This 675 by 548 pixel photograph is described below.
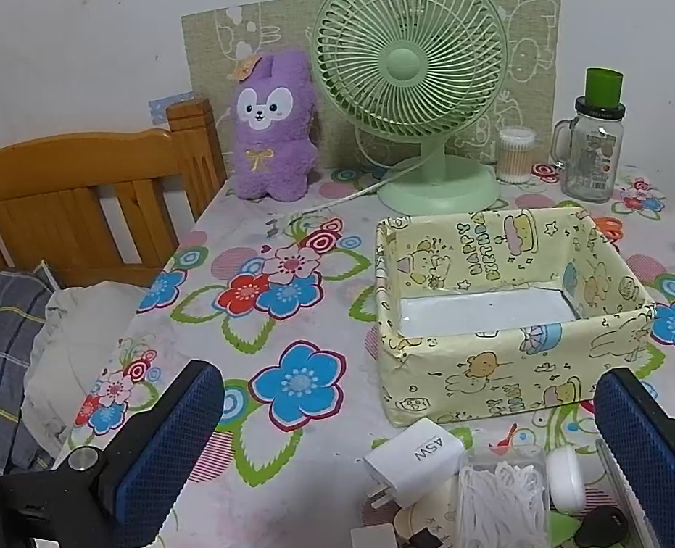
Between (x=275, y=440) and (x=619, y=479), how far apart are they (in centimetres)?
26.4

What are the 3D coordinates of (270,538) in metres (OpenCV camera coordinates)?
(-0.053, 0.184, 0.270)

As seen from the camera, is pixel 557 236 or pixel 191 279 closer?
pixel 557 236

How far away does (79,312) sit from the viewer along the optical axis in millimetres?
594

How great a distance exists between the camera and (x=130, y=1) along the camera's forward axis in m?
0.59

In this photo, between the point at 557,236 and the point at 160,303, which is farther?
the point at 160,303

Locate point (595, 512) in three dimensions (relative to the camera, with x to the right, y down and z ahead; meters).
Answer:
(0.162, 0.164, 0.228)

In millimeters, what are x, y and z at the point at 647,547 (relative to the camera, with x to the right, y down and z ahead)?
(186, 184, 194)

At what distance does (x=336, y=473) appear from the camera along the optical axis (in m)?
0.31

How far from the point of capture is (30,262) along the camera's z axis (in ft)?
3.01

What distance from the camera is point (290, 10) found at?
58.8cm

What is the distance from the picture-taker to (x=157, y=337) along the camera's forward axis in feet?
1.47

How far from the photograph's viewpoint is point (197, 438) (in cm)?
10.0

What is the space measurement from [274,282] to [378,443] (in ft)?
0.78

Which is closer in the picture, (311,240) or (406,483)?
(406,483)

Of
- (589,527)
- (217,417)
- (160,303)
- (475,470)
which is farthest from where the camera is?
(160,303)

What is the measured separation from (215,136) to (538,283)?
563 mm

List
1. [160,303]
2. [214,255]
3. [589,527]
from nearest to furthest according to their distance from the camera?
1. [589,527]
2. [160,303]
3. [214,255]

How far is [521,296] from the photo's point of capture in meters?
0.41

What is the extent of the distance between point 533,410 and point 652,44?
0.63 m

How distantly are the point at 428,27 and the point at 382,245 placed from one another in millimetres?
231

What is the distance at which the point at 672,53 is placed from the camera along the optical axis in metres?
0.52
